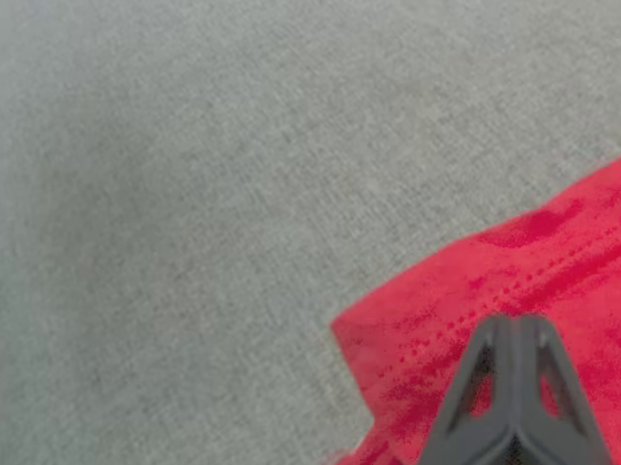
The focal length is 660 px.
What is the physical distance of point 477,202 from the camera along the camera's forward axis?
0.493 feet

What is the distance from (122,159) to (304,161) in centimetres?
5.7

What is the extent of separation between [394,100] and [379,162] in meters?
0.02

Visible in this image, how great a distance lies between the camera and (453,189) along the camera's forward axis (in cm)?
15.5

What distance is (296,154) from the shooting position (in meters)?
0.18

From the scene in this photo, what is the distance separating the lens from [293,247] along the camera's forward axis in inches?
6.28

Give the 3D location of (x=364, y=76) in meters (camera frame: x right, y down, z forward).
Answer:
(0.016, -0.044, 0.193)

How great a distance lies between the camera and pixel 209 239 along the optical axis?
0.565 ft

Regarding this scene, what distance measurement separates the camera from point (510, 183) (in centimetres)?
15.1

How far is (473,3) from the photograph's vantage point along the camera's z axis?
21.0cm

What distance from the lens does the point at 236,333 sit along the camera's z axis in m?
0.15

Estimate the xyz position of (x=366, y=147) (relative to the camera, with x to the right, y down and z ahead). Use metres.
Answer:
(0.014, -0.022, 0.173)

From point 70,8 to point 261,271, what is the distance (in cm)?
15.3

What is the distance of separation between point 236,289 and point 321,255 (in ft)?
0.07

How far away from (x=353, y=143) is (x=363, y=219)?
2.6cm

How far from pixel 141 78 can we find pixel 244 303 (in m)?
0.10

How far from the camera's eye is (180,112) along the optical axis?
0.21m

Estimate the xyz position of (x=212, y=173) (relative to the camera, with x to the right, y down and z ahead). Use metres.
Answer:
(-0.024, -0.015, 0.186)
